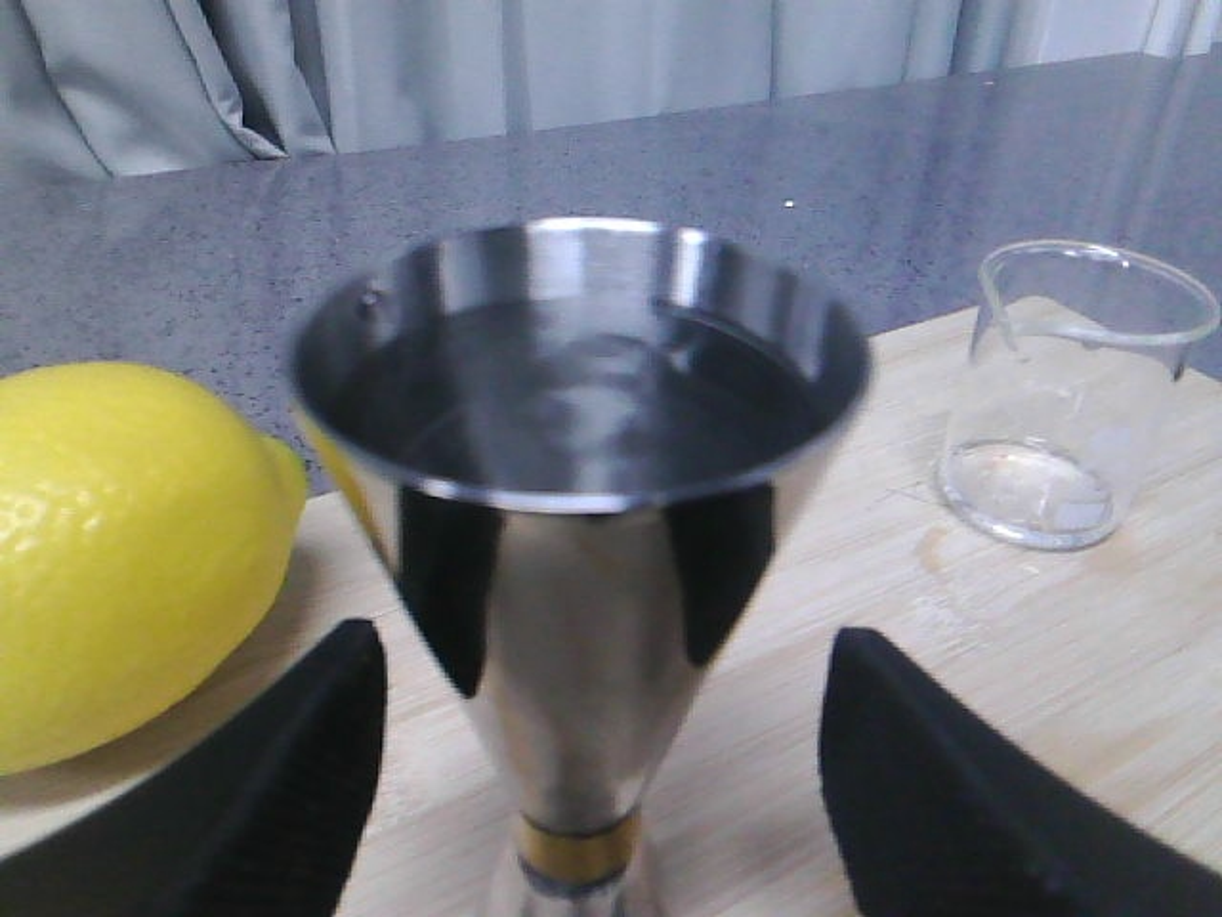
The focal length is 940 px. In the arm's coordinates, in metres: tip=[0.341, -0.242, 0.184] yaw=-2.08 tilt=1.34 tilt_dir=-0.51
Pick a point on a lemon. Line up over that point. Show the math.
Lemon: at (125, 554)
Going straight down, the gripper lands at: (608, 687)
Error right in the picture: about -0.077 m
Error up in the picture: about 0.035 m
Picture right, in the arm's axes = (cos(yaw), sin(yaw)) = (cos(-2.08), sin(-2.08)) = (-0.487, -0.873)
Picture up, in the arm's axes = (-sin(yaw), cos(yaw)) = (0.873, -0.487)
Move = error right * picture right + error up * picture up = -0.077 * (-0.487, -0.873) + 0.035 * (0.873, -0.487) = (0.068, 0.050) m
Target = tip + move = (0.341, -0.242) + (0.068, 0.050) = (0.409, -0.192) m
Distance to move = sqrt(0.068^2 + 0.050^2) = 0.084 m
Lined up before the move (within 0.02 m)? 0.084 >= 0.02, so no
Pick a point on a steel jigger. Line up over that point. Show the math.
Steel jigger: at (583, 497)
Going straight down, the gripper lands at: (608, 687)
Error right in the picture: about -0.004 m
Error up in the picture: about -0.031 m (measured parallel to the ground, though from here the point appears above the landing spot)
Picture right, in the arm's axes = (cos(yaw), sin(yaw)) = (cos(-2.08), sin(-2.08)) = (-0.487, -0.873)
Picture up, in the arm's axes = (-sin(yaw), cos(yaw)) = (0.873, -0.487)
Move = error right * picture right + error up * picture up = -0.004 * (-0.487, -0.873) + (-0.031) * (0.873, -0.487) = (-0.025, 0.019) m
Target = tip + move = (0.341, -0.242) + (-0.025, 0.019) = (0.316, -0.223) m
Distance to move = sqrt((-0.025)^2 + 0.019^2) = 0.031 m
Lined up before the move (within 0.02 m)? 0.031 >= 0.02, so no
